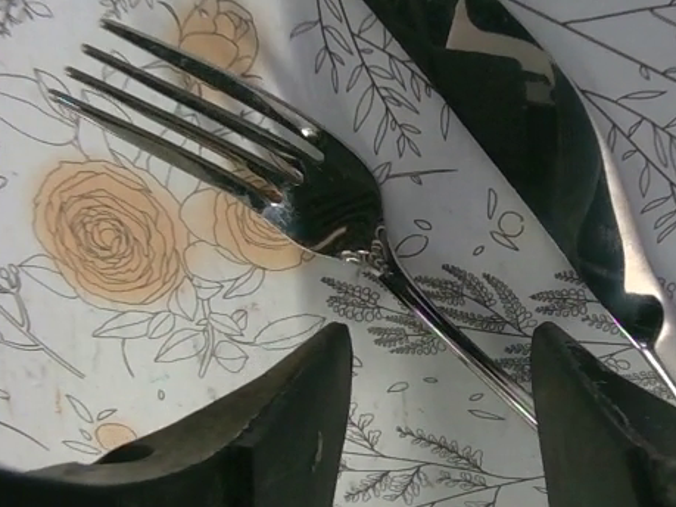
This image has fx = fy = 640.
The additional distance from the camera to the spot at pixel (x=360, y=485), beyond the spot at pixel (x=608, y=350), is 4 centimeters.
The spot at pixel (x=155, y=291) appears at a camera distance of 17 centimeters.
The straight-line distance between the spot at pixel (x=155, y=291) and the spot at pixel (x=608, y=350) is 11 centimeters.
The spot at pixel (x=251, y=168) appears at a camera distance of 15 centimeters.
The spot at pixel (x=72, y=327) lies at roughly 18 centimeters from the camera.
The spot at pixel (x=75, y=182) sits 16 centimeters from the camera.
